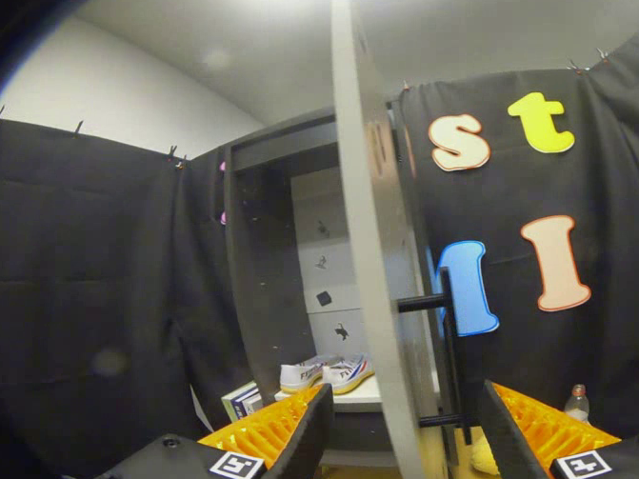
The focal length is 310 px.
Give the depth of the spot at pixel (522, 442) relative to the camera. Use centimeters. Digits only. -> 6.6
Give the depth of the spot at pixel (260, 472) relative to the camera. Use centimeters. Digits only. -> 6.6
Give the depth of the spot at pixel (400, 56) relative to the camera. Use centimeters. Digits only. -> 182.8
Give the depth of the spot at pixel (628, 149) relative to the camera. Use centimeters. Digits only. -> 51.8
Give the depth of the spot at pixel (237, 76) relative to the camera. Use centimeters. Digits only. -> 224.8
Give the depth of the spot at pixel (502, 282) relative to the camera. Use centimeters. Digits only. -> 71.8
